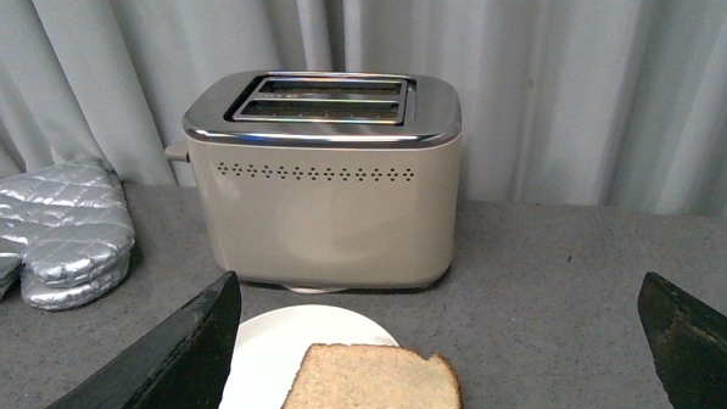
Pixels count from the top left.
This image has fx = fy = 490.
Q: How much lateral travel brings the tool tip in line with the bread? (Unit: inches) A rough figure will do.
A: 1 inch to the left.
Q: how far the toaster from gripper fingers
(Unit: inches) A rough figure will do.
A: 12 inches.
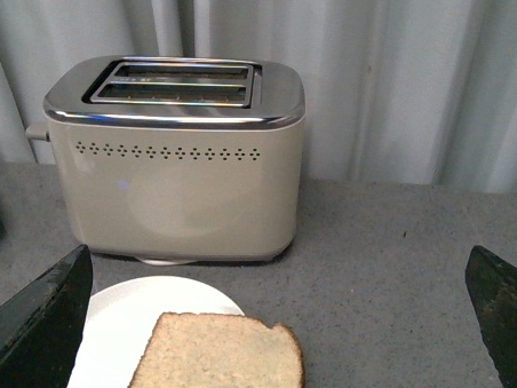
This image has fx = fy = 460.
Q: How much lateral travel brings the tool tip in line with the toaster? (Unit: inches) A rough figure will do.
A: 2 inches to the left.
Q: how far the bread from gripper fingers
(Unit: inches) A rough figure will do.
A: 12 inches.
